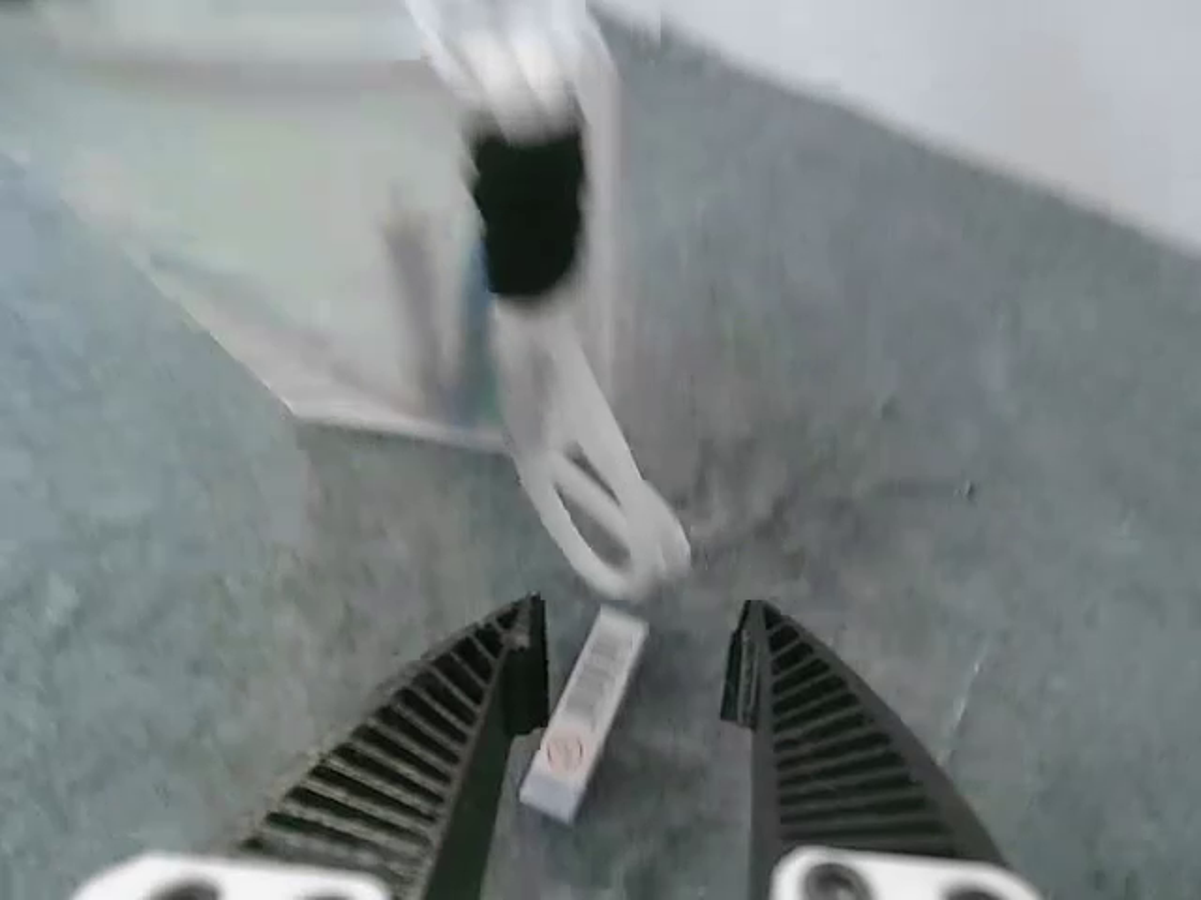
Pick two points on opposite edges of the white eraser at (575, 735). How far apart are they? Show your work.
Real size: about 5.6 cm
Opposite edges: (543, 813), (626, 616)
Size in pixels = sqrt((626 - 543)^2 + (813 - 616)^2) = 214 px
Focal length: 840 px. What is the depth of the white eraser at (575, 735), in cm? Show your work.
Distance = focal length * real size / size in pixels = 840 * 5.6 / 214 = 22.0 cm
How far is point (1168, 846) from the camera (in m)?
0.224
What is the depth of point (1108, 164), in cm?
35.8
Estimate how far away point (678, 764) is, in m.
0.240
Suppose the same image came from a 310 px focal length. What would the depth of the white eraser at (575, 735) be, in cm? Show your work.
Distance = focal length * real size / size in pixels = 310 * 5.6 / 214 = 8.1 cm
